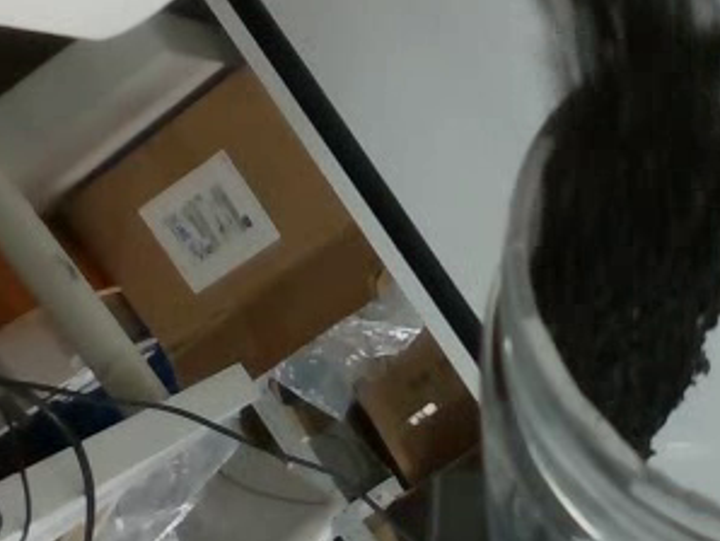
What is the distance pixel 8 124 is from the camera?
1279mm

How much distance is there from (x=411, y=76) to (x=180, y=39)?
22.9cm

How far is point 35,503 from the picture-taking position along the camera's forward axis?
36.46 inches

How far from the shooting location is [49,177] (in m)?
1.376

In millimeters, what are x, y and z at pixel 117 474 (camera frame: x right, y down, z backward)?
(-165, 140, -1011)

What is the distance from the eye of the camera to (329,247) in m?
1.378

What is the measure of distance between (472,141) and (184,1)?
1.139 ft

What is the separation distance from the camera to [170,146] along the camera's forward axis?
1421mm

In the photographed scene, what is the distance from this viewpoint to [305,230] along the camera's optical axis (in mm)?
1385

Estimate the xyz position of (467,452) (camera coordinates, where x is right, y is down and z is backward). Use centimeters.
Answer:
(14.2, 24.2, -192.0)

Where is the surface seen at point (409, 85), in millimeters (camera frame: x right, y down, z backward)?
(40, -148, -1183)

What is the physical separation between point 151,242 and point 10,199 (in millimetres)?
254

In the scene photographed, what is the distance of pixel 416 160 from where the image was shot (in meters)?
1.189

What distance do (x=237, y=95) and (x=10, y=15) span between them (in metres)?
0.677

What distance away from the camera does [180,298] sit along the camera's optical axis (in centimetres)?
144.2

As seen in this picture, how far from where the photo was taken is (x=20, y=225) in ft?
3.916
